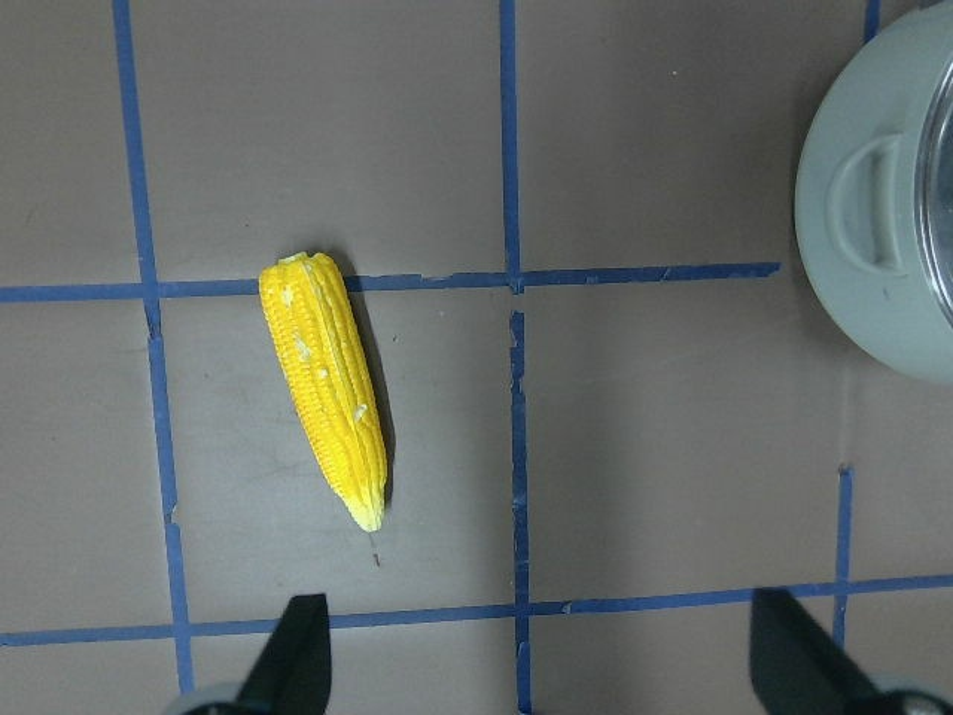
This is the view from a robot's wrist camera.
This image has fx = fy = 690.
Which side of the corn needs a block so the lid can't slide sideways into it, left or right, from the camera's view?
A: right B: left
A
Looking from the camera, should the label 'the corn is on the left of the lid' be rejected?
A: no B: yes
A
If the photo is trimmed a little at a time from the bottom, which of the lid or the corn gets cut off first?
A: the corn B: the lid
A
